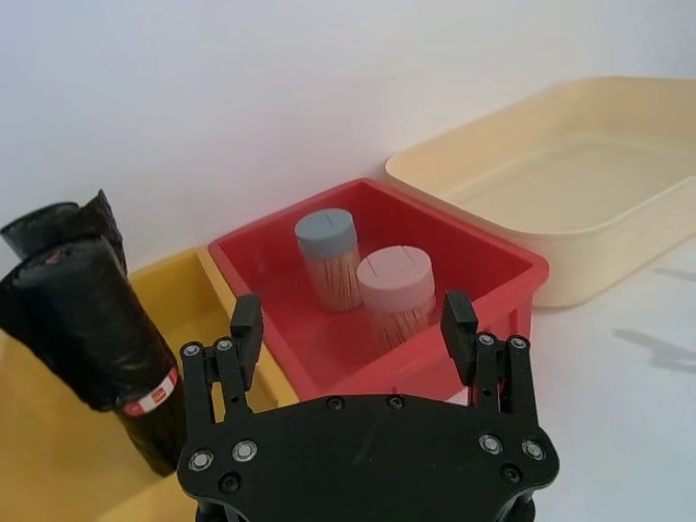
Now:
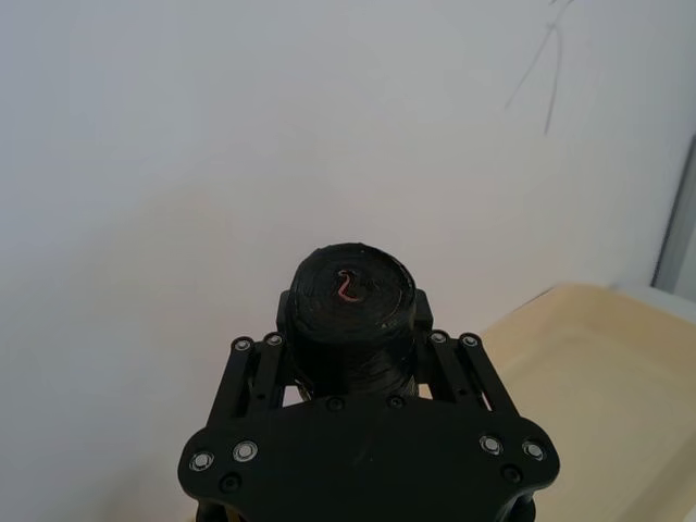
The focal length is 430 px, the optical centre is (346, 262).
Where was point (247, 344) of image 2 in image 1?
on the gripper
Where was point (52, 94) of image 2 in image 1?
out of view
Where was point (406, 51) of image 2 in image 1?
out of view
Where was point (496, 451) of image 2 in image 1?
on the gripper
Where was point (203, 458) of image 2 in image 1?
on the gripper
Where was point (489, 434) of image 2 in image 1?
on the gripper
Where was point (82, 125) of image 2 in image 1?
out of view
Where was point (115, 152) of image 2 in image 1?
out of view
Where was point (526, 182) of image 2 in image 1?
out of view
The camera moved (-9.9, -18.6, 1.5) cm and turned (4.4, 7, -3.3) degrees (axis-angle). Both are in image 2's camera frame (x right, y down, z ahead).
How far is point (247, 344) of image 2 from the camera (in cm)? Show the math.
Same point in image 1: it moves with the camera, so can't triangulate
Depth by eye ~ 15.8 cm
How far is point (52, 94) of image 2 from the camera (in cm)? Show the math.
Same point in image 1: out of view, so can't triangulate
Depth by eye ~ 21.5 cm
